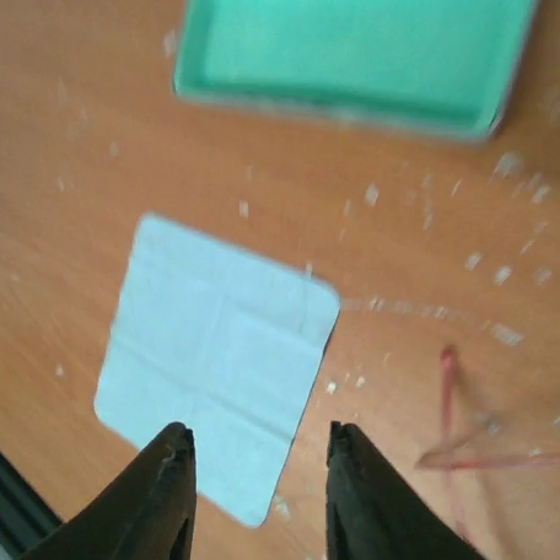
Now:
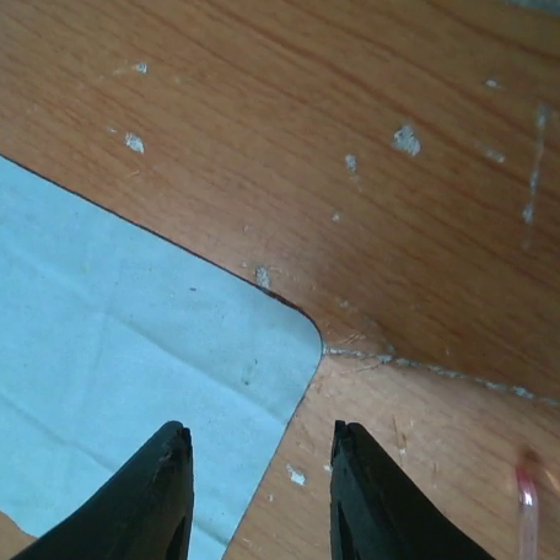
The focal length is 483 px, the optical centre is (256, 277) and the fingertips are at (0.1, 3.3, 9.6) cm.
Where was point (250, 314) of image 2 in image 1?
[302, 289]
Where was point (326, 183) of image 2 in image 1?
[336, 216]
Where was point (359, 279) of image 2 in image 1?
[356, 261]
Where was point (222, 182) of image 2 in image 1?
[287, 221]
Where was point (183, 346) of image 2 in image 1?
[266, 314]
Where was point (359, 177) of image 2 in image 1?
[351, 212]
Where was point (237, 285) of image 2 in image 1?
[295, 275]
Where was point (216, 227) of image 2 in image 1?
[284, 244]
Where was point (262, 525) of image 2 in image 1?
[311, 424]
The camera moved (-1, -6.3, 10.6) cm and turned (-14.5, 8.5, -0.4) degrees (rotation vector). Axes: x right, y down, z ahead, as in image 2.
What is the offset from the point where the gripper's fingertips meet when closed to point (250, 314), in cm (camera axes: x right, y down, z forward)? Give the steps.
In image 1: (302, 289)
Lens distortion: small
With the camera's turn undone = (302, 289) rotated by (14.5, -8.5, 0.4) degrees = (230, 165)
Disparity in y = 165 − 314 = -149 px
Pixels from centre = 165 − 277 = -112 px
Depth = (focal length × move down − pixels from centre × move ahead) / disparity = (483 × (-6.3) − (-112) × 10.6) / (-149) = (-3042.9 − (-1187.2)) / (-149) = -1855.7 / (-149) = 12.5 cm
Right of the camera = (x − centre x) × depth / focal length = (250 − 256) × 12.5 / 483 = -0.2 cm
Down from the camera = (y − centre y) × depth / focal length = (314 − 277) × 12.5 / 483 = 1.0 cm
From the fingertips = (right, down, depth) − fingertips = (-0.2, 1.0, 12.5) − (0.1, 3.3, 9.6) = (-0.3, -2.3, 2.9) cm
Between the fingers? no
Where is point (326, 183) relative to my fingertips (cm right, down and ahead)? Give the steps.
In image 1: (336, 216)
Lens distortion: small
With the camera's turn undone = (336, 216) rotated by (14.5, -8.5, 0.4) degrees = (267, 87)
Disparity in y = 87 − 183 = -96 px
Pixels from centre = 87 − 277 = -190 px
Depth = (focal length × move down − pixels from centre × move ahead) / disparity = (483 × (-6.3) − (-190) × 10.6) / (-96) = (-3042.9 − (-2014)) / (-96) = -1028.9 / (-96) = 10.7 cm
Right of the camera = (x − centre x) × depth / focal length = (326 − 256) × 10.7 / 483 = 1.6 cm
Down from the camera = (y − centre y) × depth / focal length = (183 − 277) × 10.7 / 483 = -2.1 cm
From the fingertips = (right, down, depth) − fingertips = (1.6, -2.1, 10.7) − (0.1, 3.3, 9.6) = (1.5, -5.4, 1.1) cm
Between the fingers? no
